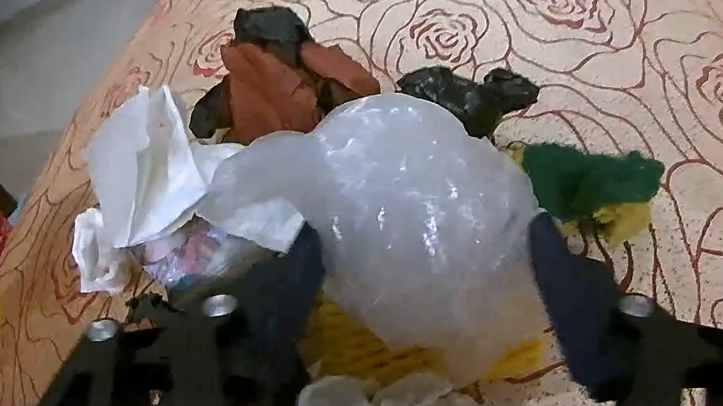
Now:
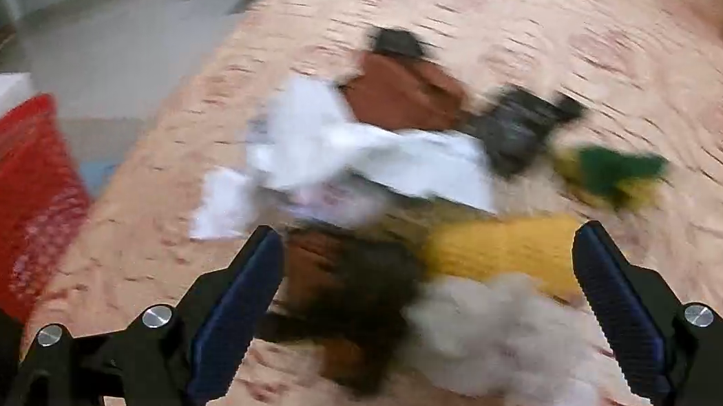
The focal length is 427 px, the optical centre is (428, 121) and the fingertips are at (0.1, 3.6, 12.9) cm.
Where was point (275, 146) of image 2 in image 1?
[103, 194]
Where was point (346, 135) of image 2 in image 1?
[191, 169]
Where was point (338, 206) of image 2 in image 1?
[200, 262]
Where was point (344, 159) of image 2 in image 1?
[187, 203]
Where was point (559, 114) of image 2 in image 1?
[499, 100]
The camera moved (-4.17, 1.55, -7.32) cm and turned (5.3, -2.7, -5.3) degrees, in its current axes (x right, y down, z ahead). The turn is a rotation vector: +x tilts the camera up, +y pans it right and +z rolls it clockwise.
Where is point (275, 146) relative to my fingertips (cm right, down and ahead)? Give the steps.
Match in image 1: (103, 194)
Lens distortion: too large to triangulate
Depth by eye ≈ 20.6 cm
Right of the camera ≈ -7.8 cm
Down from the camera ≈ 1.3 cm
From the fingertips = (right, down, depth) - fingertips = (-7.8, 1.3, 20.6) - (0.1, 3.6, 12.9) = (-7.9, -2.3, 7.7) cm
Between the fingers? no
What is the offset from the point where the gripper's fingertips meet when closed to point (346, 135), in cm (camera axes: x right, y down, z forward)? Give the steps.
Match in image 1: (191, 169)
Lens distortion: too large to triangulate
Depth by eye ≈ 21.0 cm
Right of the camera = (x - centre x) · depth / focal length = (346 - 428) · 21.0 / 427 = -4.0 cm
Down from the camera = (y - centre y) · depth / focal length = (135 - 121) · 21.0 / 427 = 0.7 cm
From the fingertips = (right, down, depth) - fingertips = (-4.0, 0.7, 21.0) - (0.1, 3.6, 12.9) = (-4.1, -2.9, 8.1) cm
Between the fingers? no
